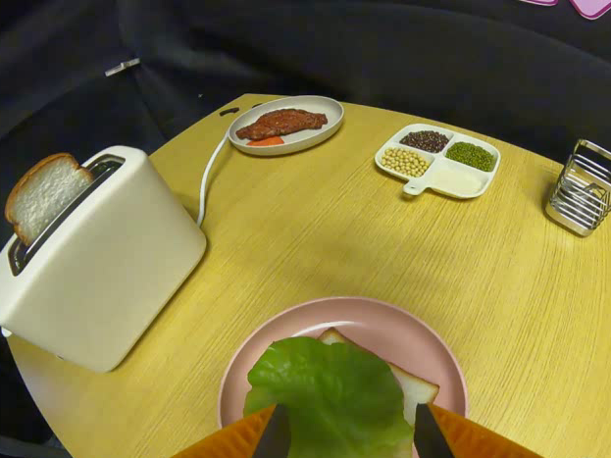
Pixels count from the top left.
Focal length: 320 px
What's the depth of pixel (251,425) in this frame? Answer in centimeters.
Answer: 11.2 centimeters
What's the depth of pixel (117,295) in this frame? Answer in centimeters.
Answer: 26.8 centimeters
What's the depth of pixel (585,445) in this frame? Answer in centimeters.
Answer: 13.4 centimeters
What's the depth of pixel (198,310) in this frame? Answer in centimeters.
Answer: 32.2 centimeters
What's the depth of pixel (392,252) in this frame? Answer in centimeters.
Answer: 33.5 centimeters
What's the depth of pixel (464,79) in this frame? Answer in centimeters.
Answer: 45.4 centimeters
